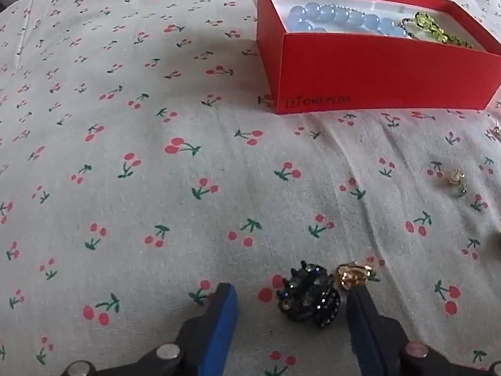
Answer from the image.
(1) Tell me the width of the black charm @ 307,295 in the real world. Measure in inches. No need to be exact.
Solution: 1 in
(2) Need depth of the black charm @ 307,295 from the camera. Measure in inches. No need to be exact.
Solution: 4 in
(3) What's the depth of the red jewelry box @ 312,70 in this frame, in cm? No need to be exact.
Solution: 15 cm
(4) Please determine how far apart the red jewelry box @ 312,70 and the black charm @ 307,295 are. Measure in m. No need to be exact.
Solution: 0.12 m
